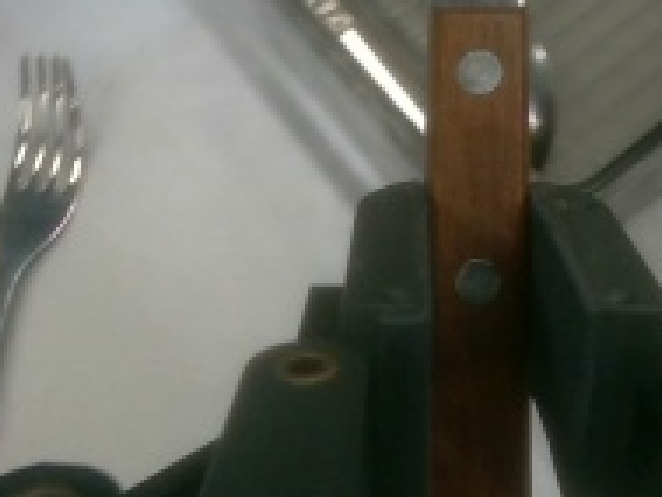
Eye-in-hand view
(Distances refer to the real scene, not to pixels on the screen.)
- Estimate the distance that separates the spot at 47,411 and the spot at 309,124. Roughly is fine. Tell me briefly.
- Close to 11cm.
- Estimate the distance that separates the spot at 457,148 and the spot at 323,166. Roughly is fine. Tell me briefly.
- Close to 15cm.
- Estimate the distance that separates the spot at 313,99 and the spot at 488,316. Roughly is fine. Tell me briefly.
- Close to 17cm.
- Range to the spot at 313,99? Roughly is fine. Tell me briefly.
- About 25cm from the camera.
